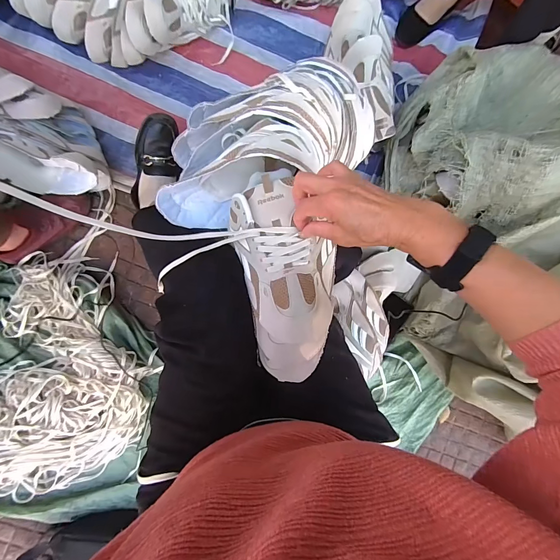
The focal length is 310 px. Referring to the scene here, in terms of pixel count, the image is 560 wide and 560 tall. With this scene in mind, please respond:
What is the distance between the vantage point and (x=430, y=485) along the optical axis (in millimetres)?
218

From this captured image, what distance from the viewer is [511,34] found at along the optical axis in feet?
2.338

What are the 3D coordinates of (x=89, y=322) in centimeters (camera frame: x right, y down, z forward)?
(-43.4, 9.6, 71.2)

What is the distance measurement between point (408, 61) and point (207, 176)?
732 mm

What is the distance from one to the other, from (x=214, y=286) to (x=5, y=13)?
0.907 meters

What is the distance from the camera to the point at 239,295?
420 mm

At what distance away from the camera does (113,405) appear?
70.8cm

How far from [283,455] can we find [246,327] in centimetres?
17.4

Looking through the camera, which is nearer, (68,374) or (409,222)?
(409,222)

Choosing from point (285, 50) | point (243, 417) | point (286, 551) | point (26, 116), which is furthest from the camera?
point (285, 50)

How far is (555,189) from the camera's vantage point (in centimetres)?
58.9

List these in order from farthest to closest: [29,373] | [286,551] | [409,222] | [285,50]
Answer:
[285,50]
[29,373]
[409,222]
[286,551]

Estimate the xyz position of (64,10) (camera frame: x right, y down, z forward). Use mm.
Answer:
(-449, -563, 651)

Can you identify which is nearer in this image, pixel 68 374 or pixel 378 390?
pixel 68 374

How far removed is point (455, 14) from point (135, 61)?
33.92 inches

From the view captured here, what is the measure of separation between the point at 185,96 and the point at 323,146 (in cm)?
51.9

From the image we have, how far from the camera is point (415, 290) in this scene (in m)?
0.811

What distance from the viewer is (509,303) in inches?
11.06

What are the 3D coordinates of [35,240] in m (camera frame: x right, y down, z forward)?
(-0.548, -0.088, 0.701)

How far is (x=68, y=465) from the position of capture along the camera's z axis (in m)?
0.705

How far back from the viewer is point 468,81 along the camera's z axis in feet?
2.065

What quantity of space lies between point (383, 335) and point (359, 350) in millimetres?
79

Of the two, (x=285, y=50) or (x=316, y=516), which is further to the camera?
(x=285, y=50)
